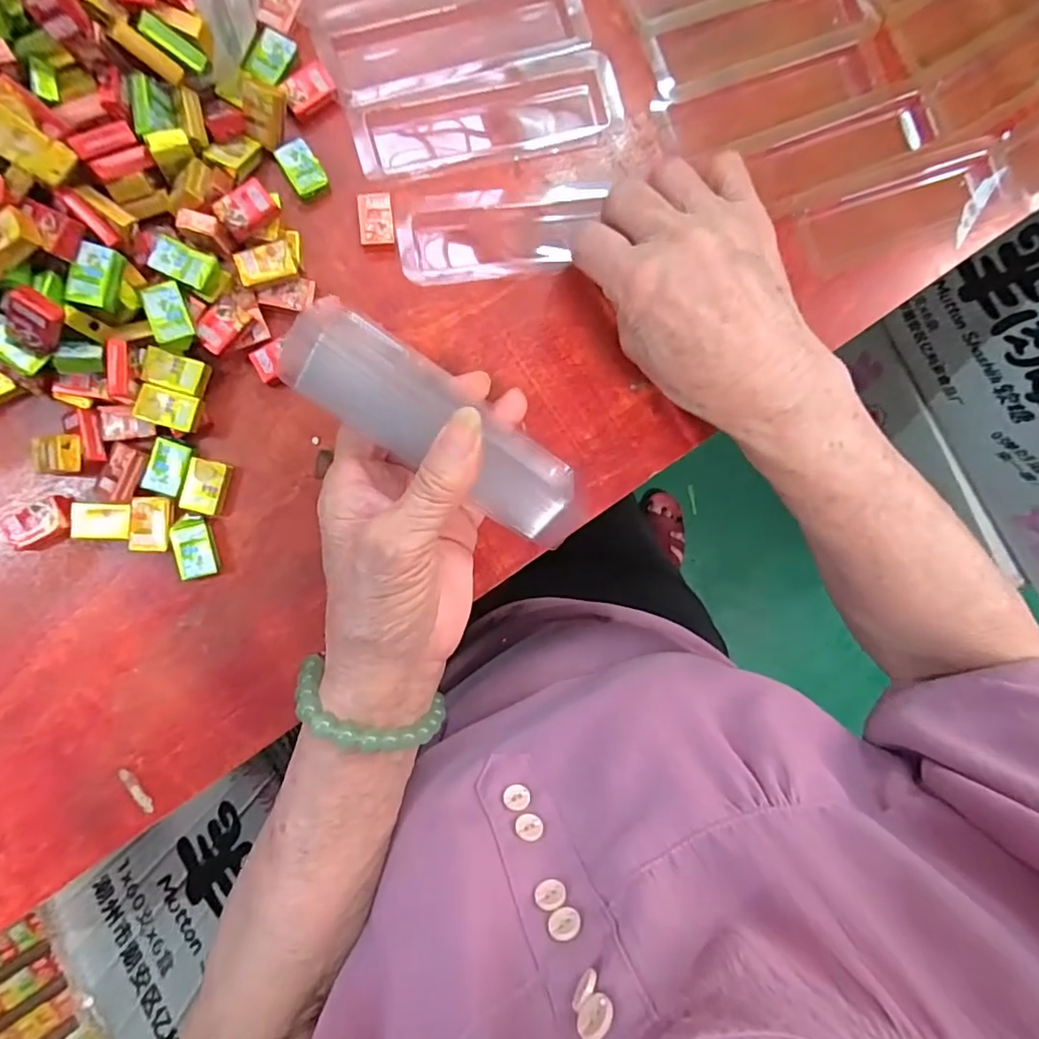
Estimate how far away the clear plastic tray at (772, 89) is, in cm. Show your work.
Edge pixels: (664, 138), (880, 62)
Physical size ≈ 12.5 cm
Size in pixels = √((880 - 664)² + (138 - 62)²) = 229 px
Focal length ≈ 550 px
Depth = focal length × physical size / size in pixels = 550 × 12.5 / 229 = 30.0 cm
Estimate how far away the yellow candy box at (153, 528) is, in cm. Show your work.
Edge pixels: (150, 496), (150, 553)
Physical size ≈ 2.7 cm
Size in pixels = 553 - 496 = 57 px
Depth = focal length × physical size / size in pixels = 550 × 2.7 / 57 = 26.1 cm
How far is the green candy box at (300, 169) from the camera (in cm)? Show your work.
Edge pixels: (285, 143), (317, 196)
Physical size ≈ 3.1 cm
Size in pixels = √((317 - 285)² + (196 - 143)²) = 62 px
Depth = focal length × physical size / size in pixels = 550 × 3.1 / 62 = 27.5 cm
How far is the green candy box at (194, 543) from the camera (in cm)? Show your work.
Edge pixels: (185, 513), (201, 579)
Physical size ≈ 3.2 cm
Size in pixels = √((201 - 185)² + (579 - 513)²) = 68 px
Depth = focal length × physical size / size in pixels = 550 × 3.2 / 68 = 25.9 cm
